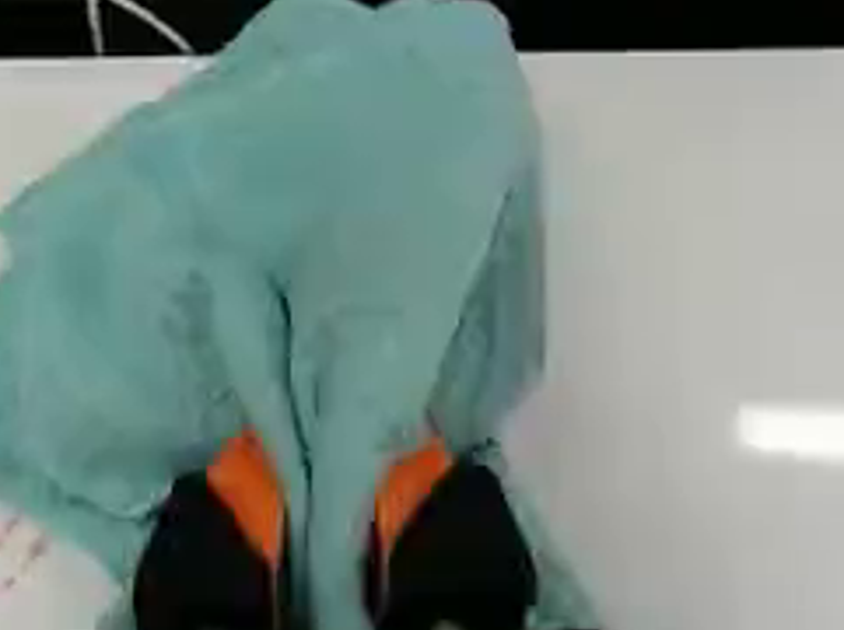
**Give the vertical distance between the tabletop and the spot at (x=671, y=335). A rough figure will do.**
0.00 metres

